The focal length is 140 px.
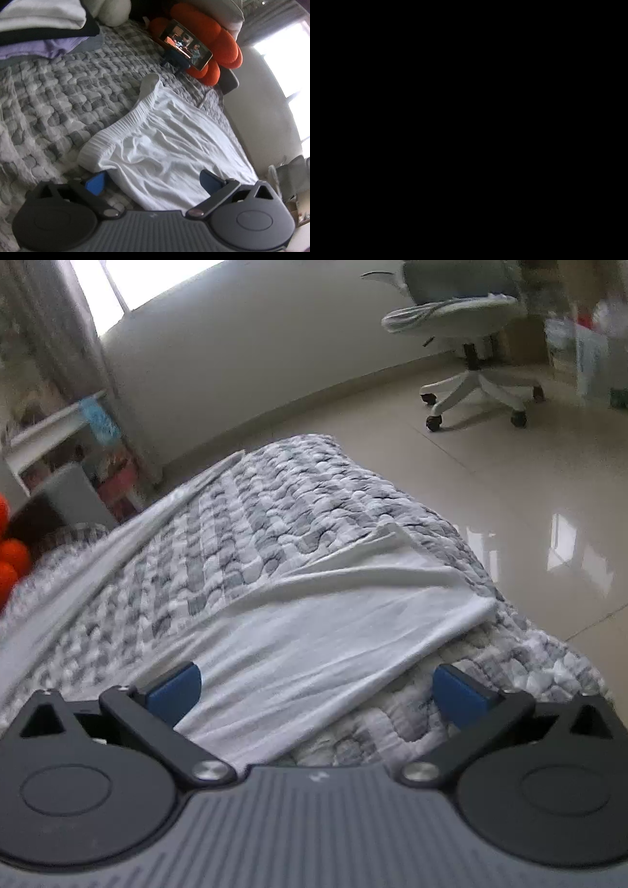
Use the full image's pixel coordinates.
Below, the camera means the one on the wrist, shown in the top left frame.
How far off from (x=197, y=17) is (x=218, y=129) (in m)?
0.38

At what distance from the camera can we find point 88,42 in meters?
0.20

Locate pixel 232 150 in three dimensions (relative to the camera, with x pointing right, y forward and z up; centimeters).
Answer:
(24.7, 40.0, -4.4)

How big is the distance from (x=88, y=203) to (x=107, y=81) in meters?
0.20

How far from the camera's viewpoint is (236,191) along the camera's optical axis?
0.262ft

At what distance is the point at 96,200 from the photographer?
70 millimetres

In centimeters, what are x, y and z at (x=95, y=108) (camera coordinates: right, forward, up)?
(-7.7, 18.1, 3.7)

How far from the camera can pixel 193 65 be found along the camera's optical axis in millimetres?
382

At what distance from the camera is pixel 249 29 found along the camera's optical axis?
1229mm

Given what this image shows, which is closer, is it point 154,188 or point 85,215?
point 85,215

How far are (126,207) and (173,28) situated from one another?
412 millimetres

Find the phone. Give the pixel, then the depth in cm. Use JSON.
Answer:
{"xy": [186, 44], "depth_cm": 34.2}

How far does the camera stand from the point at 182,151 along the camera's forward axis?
230 mm

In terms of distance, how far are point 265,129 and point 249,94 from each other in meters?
0.61

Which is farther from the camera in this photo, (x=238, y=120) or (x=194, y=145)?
(x=238, y=120)

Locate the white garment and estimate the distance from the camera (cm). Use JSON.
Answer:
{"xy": [164, 139], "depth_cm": 22.5}

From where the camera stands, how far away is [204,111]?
1.260 ft

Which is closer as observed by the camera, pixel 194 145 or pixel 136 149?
pixel 136 149

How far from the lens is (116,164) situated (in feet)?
0.49

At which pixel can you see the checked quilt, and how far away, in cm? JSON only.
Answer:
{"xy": [58, 101], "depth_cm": 14.8}
